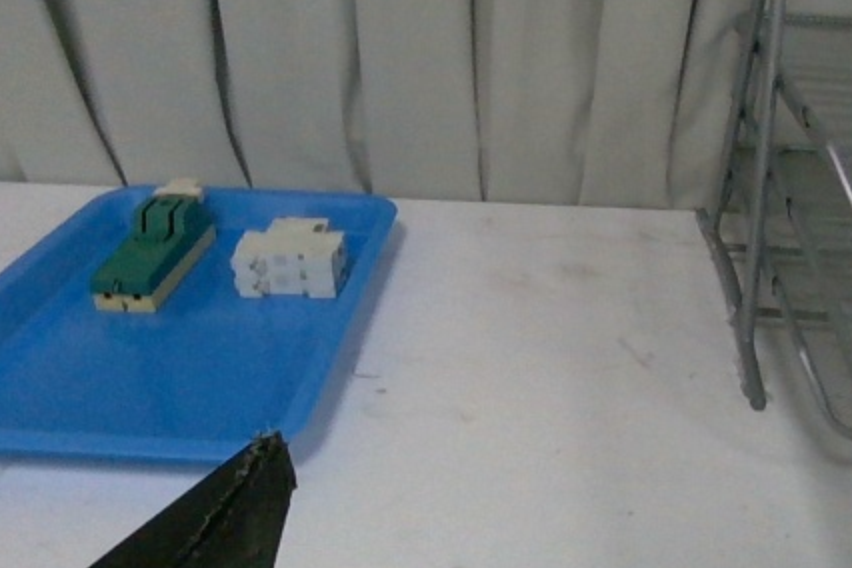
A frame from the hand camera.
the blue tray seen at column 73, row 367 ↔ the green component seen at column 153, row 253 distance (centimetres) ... 10.3
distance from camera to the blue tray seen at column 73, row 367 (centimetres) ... 53.2
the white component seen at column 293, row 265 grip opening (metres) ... 0.081
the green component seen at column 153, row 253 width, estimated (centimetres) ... 5.3
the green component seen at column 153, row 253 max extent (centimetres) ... 11.3
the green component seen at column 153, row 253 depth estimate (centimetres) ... 59.5
